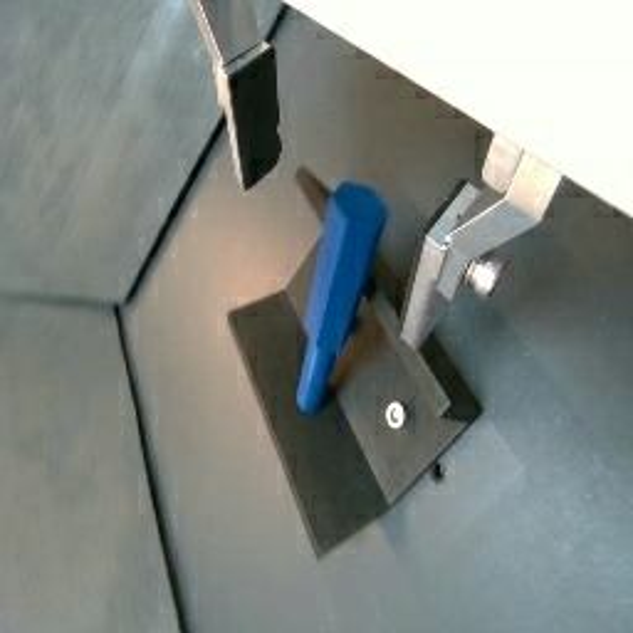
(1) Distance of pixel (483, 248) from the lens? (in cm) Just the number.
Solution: 10
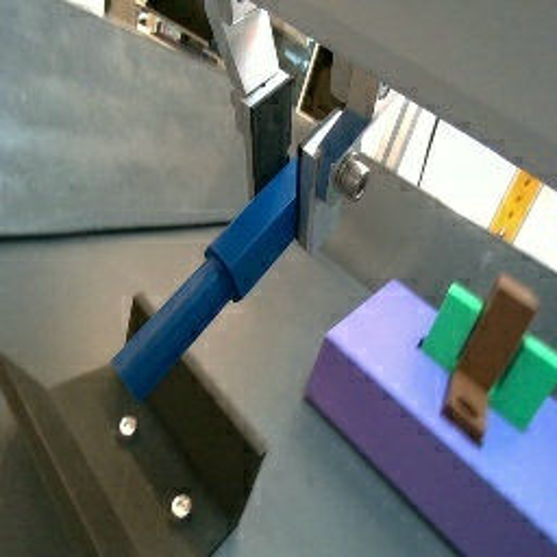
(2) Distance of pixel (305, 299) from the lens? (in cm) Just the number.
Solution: 46
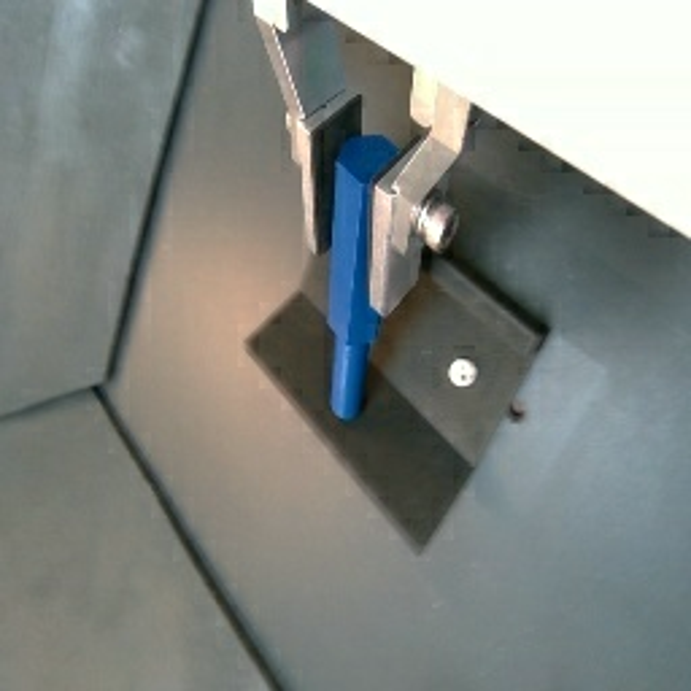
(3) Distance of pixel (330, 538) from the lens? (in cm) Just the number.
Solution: 25
